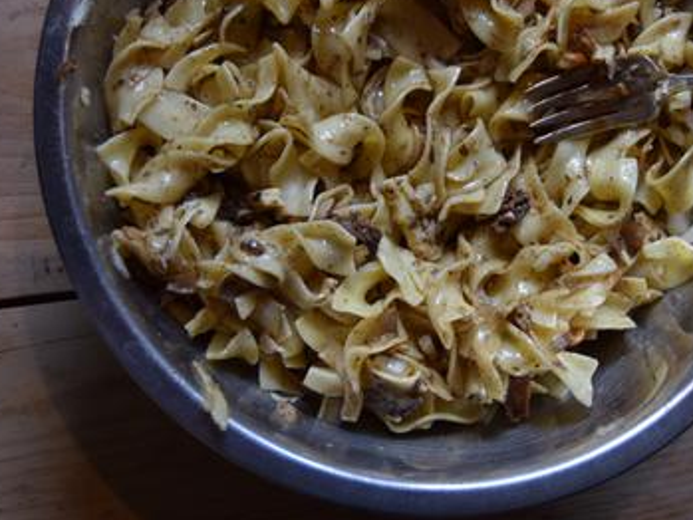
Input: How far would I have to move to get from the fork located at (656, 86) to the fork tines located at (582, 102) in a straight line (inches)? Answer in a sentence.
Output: The fork located at (656, 86) and the fork tines located at (582, 102) sit about 1.2 inches from each other.
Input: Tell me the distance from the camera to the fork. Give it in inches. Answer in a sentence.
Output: The z-distance from the camera to the fork is 28.9 inches.
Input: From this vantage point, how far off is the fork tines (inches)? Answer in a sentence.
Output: Looking through the camera, the fork tines are about 29.3 inches away.
